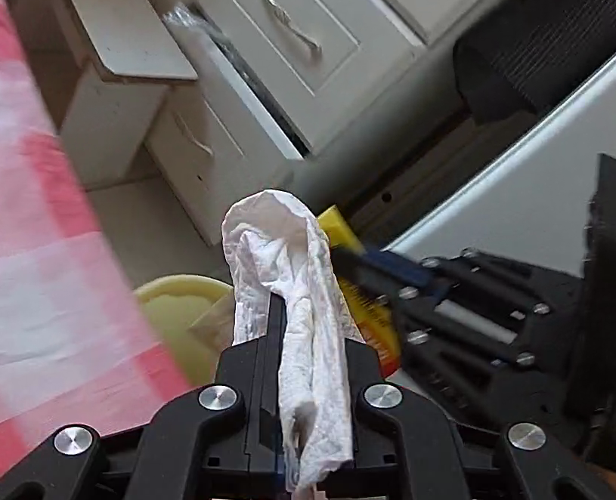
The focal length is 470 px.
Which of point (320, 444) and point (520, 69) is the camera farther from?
point (520, 69)

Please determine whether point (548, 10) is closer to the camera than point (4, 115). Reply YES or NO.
NO

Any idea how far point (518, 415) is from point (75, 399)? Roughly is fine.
6 in

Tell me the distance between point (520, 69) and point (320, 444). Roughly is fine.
22 in

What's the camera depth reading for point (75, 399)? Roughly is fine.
6 in

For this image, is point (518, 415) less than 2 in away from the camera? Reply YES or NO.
NO

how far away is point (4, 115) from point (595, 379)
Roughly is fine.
11 in

